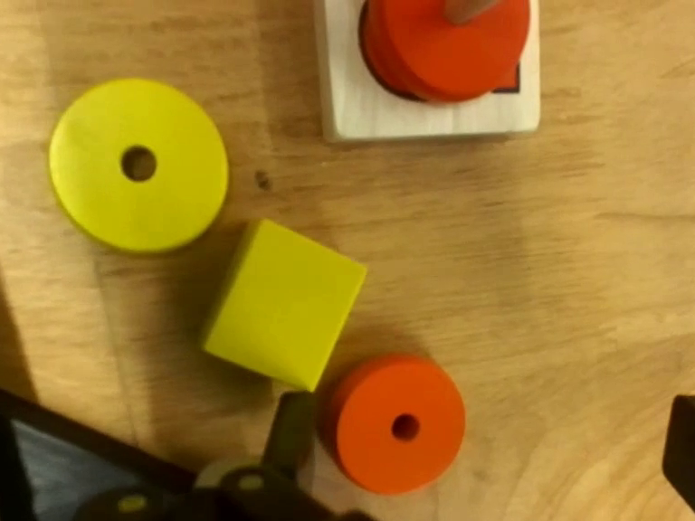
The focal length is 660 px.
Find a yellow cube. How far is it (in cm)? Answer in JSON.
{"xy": [290, 288], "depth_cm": 14.6}
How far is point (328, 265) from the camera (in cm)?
14.8
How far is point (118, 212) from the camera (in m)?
0.140
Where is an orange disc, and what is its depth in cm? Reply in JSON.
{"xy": [395, 423], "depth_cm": 17.5}
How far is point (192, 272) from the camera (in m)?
0.157
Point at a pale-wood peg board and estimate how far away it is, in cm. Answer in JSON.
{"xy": [367, 114], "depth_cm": 15.2}
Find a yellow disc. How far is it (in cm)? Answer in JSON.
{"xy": [134, 125], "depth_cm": 13.9}
